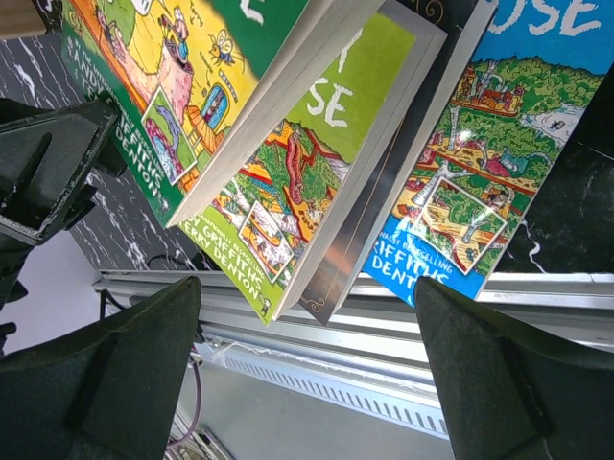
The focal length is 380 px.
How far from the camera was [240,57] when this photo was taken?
129 millimetres

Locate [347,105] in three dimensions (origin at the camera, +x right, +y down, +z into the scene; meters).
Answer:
(0.014, -0.048, 0.142)

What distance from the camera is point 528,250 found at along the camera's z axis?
0.657ft

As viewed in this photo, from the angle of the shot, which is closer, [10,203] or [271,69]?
[271,69]

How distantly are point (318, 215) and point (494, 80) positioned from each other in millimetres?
91

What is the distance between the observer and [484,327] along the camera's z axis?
9.0cm

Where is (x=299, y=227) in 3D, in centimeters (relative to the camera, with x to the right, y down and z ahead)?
(-0.5, -0.3, 18.7)

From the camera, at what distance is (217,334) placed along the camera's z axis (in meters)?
0.51

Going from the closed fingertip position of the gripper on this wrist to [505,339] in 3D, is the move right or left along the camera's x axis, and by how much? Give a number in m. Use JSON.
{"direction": "right", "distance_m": 0.045}

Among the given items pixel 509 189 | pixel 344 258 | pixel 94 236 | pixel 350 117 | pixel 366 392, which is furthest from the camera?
pixel 94 236

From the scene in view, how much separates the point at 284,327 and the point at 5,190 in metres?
0.27

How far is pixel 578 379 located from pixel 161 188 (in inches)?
7.75

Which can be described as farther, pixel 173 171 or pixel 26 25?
pixel 26 25

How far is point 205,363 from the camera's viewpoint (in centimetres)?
60.5

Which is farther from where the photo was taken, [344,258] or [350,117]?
[344,258]

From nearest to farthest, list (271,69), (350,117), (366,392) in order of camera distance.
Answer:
(271,69) < (350,117) < (366,392)

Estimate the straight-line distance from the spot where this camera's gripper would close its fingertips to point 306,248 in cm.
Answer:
4.3

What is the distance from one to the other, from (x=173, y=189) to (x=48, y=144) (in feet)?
0.24

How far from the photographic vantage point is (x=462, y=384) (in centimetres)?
10.2

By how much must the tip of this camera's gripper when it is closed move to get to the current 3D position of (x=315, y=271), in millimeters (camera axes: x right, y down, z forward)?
(5, 5, 91)

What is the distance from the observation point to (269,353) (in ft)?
1.45

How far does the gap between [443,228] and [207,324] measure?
414mm

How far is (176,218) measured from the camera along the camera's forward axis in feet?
0.68

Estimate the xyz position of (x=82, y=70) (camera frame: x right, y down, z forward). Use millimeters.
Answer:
(-133, -95, 216)

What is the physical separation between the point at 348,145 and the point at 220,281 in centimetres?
32.1

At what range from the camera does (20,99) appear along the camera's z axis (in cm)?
51.7

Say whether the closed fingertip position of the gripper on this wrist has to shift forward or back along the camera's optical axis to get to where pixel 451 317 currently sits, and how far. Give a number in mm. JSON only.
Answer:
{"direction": "back", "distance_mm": 39}
